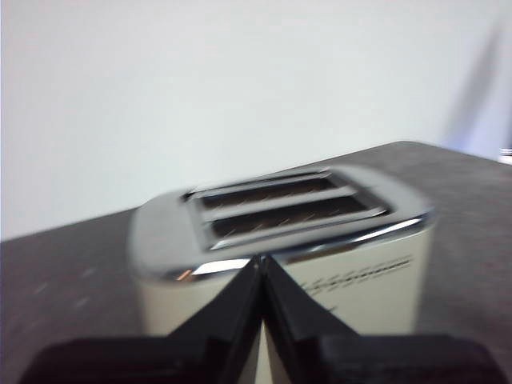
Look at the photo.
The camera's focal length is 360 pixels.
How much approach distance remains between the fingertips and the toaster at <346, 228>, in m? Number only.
0.139
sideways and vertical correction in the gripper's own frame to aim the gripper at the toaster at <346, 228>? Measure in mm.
62 to the right, 49 down
